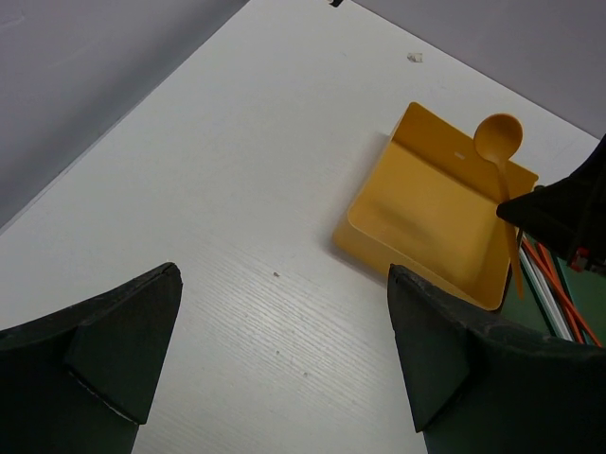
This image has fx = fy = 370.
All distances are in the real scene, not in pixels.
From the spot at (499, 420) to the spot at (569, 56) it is 66.6 centimetres.
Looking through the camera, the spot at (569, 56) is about 54.1 centimetres away.
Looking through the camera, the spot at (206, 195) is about 42.1 centimetres away.
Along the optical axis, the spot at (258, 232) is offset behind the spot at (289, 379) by 5.6 centimetres.
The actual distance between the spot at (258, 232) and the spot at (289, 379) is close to 15.7 centimetres.
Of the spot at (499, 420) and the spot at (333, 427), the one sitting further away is the spot at (333, 427).
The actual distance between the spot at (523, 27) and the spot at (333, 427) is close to 60.1 centimetres.
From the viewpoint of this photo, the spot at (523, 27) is 54.0 centimetres away.
